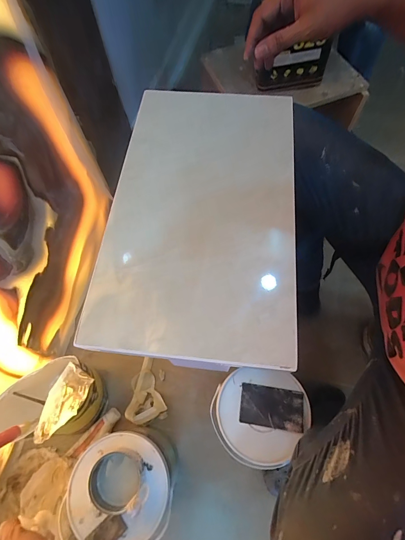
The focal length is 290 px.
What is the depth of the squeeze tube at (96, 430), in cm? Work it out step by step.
Opposite edges: (70, 458), (119, 412)
Physical size ≈ 16.2 cm
Apparent size = √((119 − 70)² + (458 − 412)²) = 67 px
Distance = focal length × physical size / apparent size = 290 × 16.2 / 67 = 70.1 cm
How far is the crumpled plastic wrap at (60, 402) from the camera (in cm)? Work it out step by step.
Opposite edges: (79, 366), (34, 443)
Physical size ≈ 16.4 cm
Apparent size = √((79 − 34)² + (443 − 366)²) = 89 px
Distance = focal length × physical size / apparent size = 290 × 16.4 / 89 = 53.4 cm
